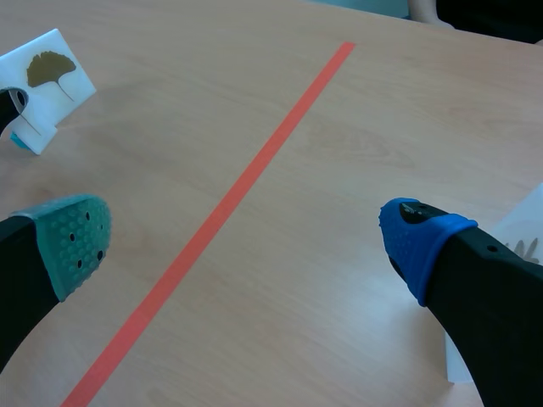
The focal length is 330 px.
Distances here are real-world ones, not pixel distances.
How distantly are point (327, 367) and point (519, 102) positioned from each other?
41.5cm

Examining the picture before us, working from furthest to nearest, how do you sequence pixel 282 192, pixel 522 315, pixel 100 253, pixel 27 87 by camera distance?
pixel 27 87, pixel 282 192, pixel 100 253, pixel 522 315

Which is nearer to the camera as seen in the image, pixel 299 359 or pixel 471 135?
pixel 299 359

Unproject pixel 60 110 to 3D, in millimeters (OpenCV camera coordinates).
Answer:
(-308, -130, 466)

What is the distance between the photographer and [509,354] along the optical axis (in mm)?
66

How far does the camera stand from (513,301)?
6.5 centimetres

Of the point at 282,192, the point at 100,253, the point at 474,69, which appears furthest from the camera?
the point at 474,69

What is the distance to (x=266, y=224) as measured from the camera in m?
0.360

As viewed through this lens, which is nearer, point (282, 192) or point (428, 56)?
point (282, 192)

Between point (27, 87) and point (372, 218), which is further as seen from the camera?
point (27, 87)

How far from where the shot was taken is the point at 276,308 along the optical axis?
31.1 centimetres

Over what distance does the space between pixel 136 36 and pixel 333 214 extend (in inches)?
19.54

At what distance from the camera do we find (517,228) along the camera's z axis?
19.4 cm

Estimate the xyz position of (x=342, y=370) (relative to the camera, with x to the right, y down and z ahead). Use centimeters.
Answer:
(5.6, 14.3, 27.9)

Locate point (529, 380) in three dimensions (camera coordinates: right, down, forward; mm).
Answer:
(49, 35, 64)

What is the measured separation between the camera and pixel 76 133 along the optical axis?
1.511ft

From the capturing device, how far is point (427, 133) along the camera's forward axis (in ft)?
1.353

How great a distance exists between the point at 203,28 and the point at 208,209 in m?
0.381

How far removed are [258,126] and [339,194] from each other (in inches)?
5.80

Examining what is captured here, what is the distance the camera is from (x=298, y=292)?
12.51 inches

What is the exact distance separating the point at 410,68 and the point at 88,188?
1.540ft

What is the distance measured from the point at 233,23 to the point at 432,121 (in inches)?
15.10

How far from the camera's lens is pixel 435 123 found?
1.378 ft
